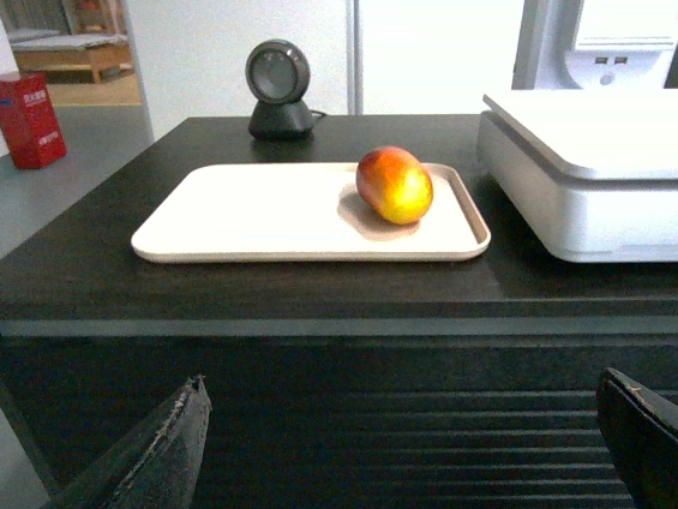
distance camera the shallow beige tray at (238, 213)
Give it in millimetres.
484 mm.

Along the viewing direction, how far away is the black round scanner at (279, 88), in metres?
0.711 m.

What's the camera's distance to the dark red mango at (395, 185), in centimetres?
42.0 cm.

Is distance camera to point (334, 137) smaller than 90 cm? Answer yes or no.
Yes.

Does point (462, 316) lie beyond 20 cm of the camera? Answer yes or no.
Yes.

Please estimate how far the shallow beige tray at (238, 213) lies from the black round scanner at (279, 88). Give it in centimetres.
30.2 cm.

